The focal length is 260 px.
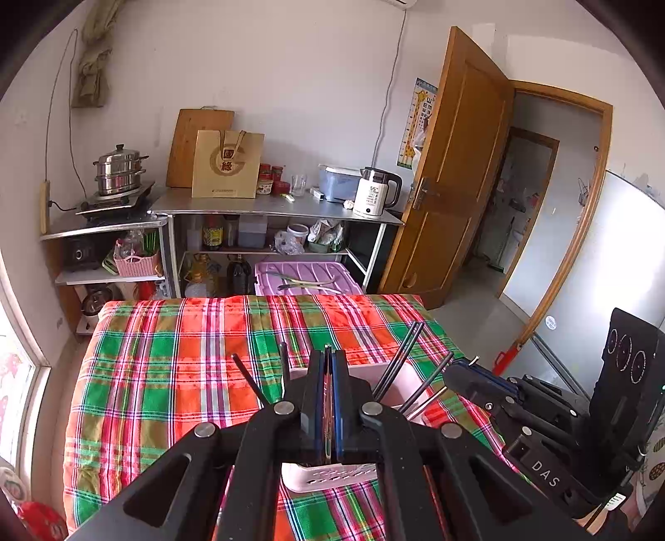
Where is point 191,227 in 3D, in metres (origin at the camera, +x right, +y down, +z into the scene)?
(-0.724, -0.338, 1.171)

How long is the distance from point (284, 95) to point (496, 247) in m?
3.603

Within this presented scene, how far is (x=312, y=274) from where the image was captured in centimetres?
141.6

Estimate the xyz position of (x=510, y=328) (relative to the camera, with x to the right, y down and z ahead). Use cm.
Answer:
(181.6, 37.1, 207.8)

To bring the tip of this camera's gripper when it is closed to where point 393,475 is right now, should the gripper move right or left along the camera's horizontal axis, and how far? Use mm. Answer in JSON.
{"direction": "right", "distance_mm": 16}

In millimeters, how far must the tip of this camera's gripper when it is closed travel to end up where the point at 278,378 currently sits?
285

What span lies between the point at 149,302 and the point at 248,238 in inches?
37.94

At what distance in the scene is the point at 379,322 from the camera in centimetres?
56.1

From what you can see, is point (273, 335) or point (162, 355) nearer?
point (162, 355)

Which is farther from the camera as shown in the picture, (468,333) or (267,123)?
(468,333)

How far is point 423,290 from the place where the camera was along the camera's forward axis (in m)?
1.762

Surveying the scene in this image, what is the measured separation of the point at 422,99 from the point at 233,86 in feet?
3.973

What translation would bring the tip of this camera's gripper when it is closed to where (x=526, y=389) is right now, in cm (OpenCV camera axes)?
(14.6, 3.8, 0.6)

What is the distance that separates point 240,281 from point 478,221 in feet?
5.633

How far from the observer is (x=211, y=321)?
1.470 feet

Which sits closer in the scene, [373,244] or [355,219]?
[355,219]

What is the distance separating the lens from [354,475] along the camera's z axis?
0.833ft

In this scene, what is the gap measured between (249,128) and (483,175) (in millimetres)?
1485

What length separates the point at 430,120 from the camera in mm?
1006

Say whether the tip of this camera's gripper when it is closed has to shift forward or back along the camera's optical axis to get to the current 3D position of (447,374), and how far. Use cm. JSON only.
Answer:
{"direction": "forward", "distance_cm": 1.9}

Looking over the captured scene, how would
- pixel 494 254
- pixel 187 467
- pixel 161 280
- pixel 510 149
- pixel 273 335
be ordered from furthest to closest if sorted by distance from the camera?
pixel 494 254 → pixel 510 149 → pixel 161 280 → pixel 273 335 → pixel 187 467

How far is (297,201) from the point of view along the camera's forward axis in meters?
1.216

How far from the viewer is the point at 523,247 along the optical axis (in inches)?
86.39

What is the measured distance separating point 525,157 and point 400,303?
10.806 ft

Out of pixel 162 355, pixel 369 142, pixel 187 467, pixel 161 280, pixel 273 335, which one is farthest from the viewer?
pixel 369 142

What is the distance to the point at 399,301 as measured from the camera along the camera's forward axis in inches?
25.76

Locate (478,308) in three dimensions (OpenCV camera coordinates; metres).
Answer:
(1.487, 0.171, 2.247)
